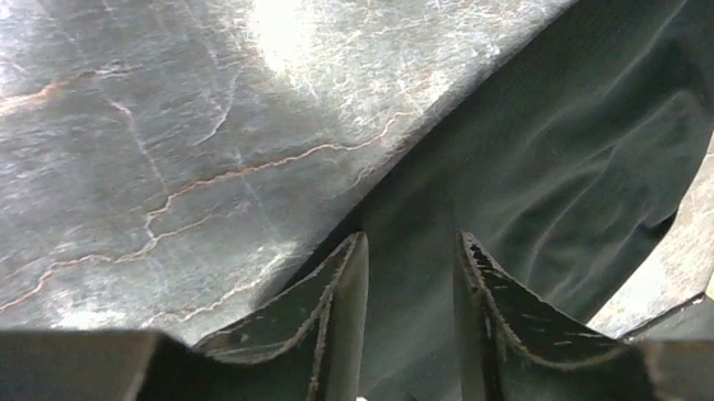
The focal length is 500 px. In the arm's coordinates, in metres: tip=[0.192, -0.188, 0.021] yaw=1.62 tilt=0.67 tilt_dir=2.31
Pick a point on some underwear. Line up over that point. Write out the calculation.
Underwear: pixel (586, 143)
Spot straight below the gripper: (395, 232)
Offset right in the image ≈ 0.071 m
Offset up in the image ≈ 0.018 m
Image right, in the arm's axes = (cos(yaw), sin(yaw)) = (cos(1.62), sin(1.62)) = (-0.049, 0.999)
Image up, in the arm's axes = (-sin(yaw), cos(yaw)) = (-0.999, -0.049)
Move = offset right * image right + offset up * image up = 0.071 * (-0.049, 0.999) + 0.018 * (-0.999, -0.049) = (-0.021, 0.070) m
Goal = tip + move = (0.192, -0.188) + (-0.021, 0.070) = (0.171, -0.118) m
Distance to move = sqrt((-0.021)^2 + 0.070^2) = 0.073 m
Already lined up (within 0.02 m)? 0.073 >= 0.02, so no
